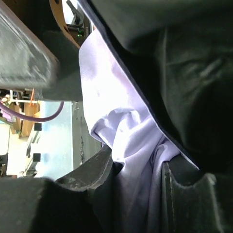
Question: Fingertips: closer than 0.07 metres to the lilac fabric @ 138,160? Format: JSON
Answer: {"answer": true}

